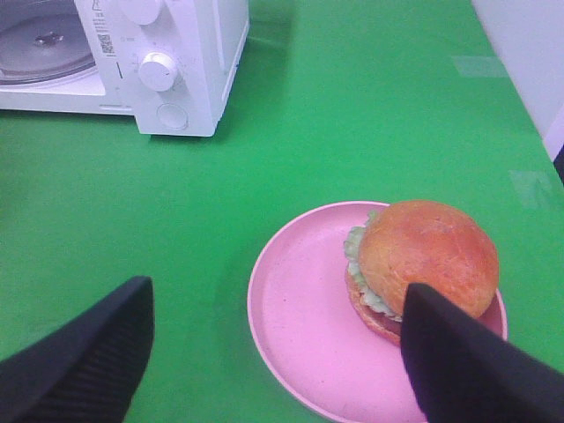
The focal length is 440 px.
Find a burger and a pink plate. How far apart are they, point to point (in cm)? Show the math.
Burger: at (423, 260), depth ≈ 30.2 cm
Pink plate: at (307, 326), depth ≈ 37.7 cm
Offset in the image plane ≈ 10.0 cm
Depth offset = 37.7 − 30.2 = 7.5 cm
Distance = √(offset in the image plane² + depth offset²) = √(10.0² + 7.5²) = 12.5 cm
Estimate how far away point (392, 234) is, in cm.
32.1
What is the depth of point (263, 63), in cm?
66.0
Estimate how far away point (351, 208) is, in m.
0.434
